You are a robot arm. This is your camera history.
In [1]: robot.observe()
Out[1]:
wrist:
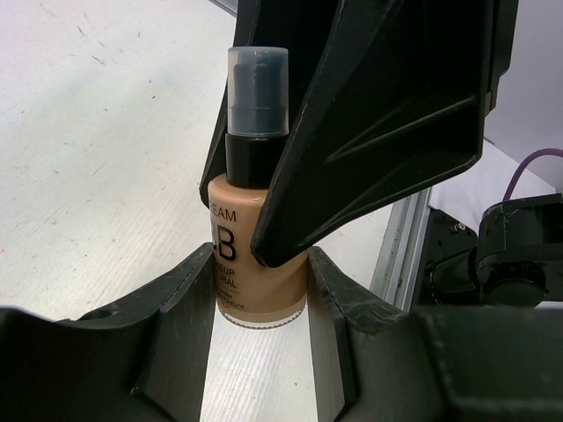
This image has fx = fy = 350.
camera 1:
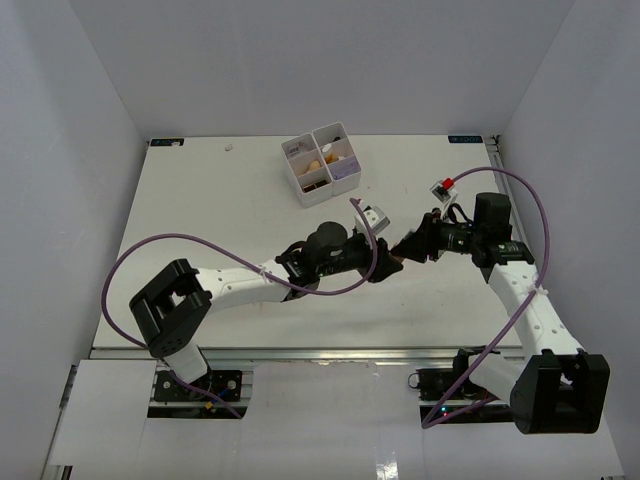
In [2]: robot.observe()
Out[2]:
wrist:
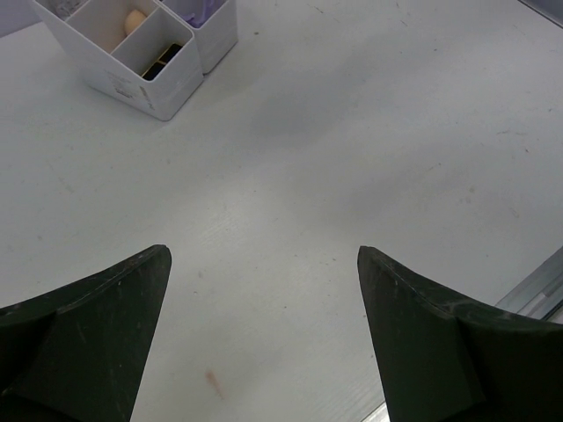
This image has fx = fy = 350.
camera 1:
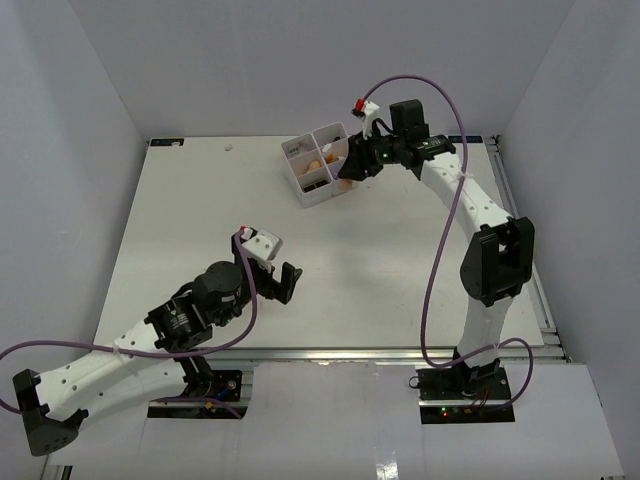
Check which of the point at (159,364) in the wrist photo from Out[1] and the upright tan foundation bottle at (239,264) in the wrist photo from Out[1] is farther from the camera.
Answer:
upright tan foundation bottle at (239,264) in the wrist photo from Out[1]
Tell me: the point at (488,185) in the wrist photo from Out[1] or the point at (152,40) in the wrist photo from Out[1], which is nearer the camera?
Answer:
point at (152,40) in the wrist photo from Out[1]
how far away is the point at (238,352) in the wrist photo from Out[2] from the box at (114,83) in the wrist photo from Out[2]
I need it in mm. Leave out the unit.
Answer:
349
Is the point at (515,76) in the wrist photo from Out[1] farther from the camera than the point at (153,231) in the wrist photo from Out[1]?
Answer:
yes
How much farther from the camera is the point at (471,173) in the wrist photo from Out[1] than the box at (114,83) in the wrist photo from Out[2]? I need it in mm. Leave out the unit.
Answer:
82
